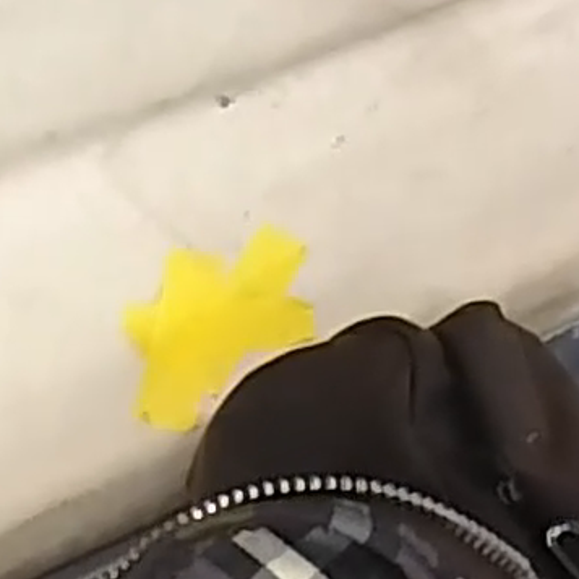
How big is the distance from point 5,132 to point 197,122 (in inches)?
2.02

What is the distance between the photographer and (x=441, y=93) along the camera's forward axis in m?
0.306

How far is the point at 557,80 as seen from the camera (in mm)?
313

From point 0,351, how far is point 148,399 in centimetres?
4.0

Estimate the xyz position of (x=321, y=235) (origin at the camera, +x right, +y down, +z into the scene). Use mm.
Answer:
(8, -14, 291)

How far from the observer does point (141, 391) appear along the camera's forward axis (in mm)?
272

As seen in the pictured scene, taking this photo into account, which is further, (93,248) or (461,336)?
(93,248)

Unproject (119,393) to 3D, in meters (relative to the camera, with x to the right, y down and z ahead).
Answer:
(-0.042, 0.025, 0.272)

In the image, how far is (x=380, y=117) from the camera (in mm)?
301

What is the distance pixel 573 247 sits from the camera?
0.294 metres

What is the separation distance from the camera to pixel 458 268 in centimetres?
28.9

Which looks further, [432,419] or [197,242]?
[197,242]

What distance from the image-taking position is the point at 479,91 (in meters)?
0.309

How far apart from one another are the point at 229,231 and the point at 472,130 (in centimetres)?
7.2

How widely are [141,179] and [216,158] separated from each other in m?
0.020

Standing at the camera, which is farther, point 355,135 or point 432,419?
point 355,135

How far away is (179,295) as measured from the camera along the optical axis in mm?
282

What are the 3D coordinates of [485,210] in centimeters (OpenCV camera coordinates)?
(5.1, -2.1, 29.5)

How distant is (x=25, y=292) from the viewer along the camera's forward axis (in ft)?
0.919

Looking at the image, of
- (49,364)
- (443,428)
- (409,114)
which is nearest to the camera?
(443,428)

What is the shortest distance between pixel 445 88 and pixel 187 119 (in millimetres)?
71

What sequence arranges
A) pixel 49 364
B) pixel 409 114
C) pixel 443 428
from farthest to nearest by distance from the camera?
pixel 409 114, pixel 49 364, pixel 443 428

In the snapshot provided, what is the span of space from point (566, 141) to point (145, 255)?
0.117 metres
